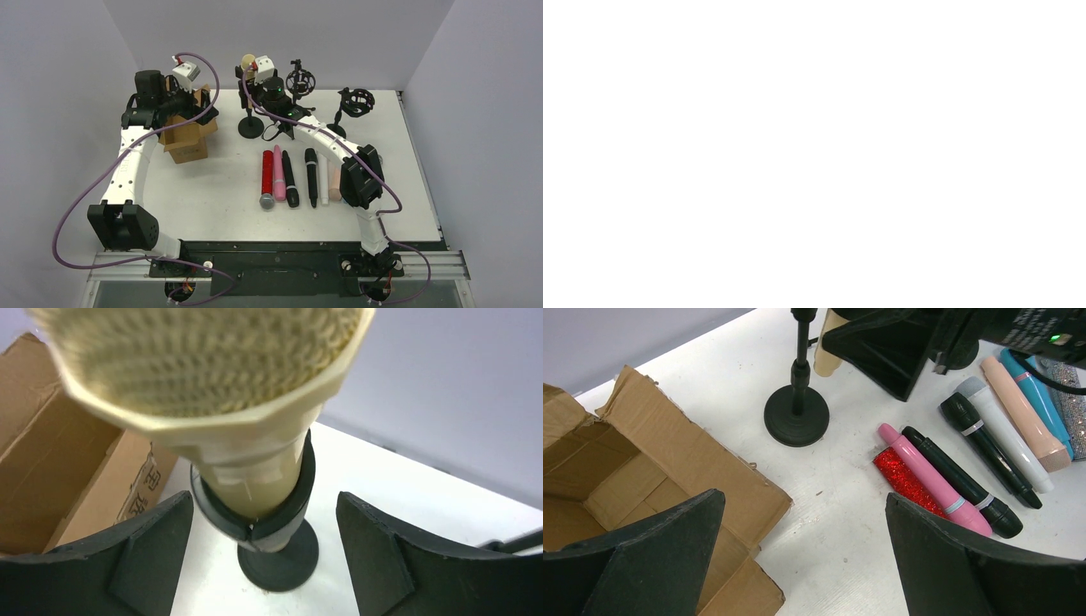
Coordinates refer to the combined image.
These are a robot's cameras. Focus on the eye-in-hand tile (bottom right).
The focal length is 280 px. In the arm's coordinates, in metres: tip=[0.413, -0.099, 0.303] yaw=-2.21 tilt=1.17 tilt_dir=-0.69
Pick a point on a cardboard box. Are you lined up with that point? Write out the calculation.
Cardboard box: at (672, 468)
Where the gripper would land if it went straight down: (791, 528)
Offset right in the picture ≈ -0.132 m
Offset up in the picture ≈ 0.052 m
Picture right, in the arm's axes = (cos(yaw), sin(yaw)) = (cos(-2.21), sin(-2.21)) = (-0.597, -0.803)
Picture up, in the arm's axes = (-sin(yaw), cos(yaw)) = (0.803, -0.597)
Move = offset right × picture right + offset up × picture up = -0.132 × (-0.597, -0.803) + 0.052 × (0.803, -0.597) = (0.121, 0.075) m
New position = tip + move = (0.413, -0.099) + (0.121, 0.075) = (0.534, -0.024) m
Length of the move = √(0.121² + 0.075²) = 0.142 m
Lined up (within 0.02 m)? 0.142 ≥ 0.02, so no
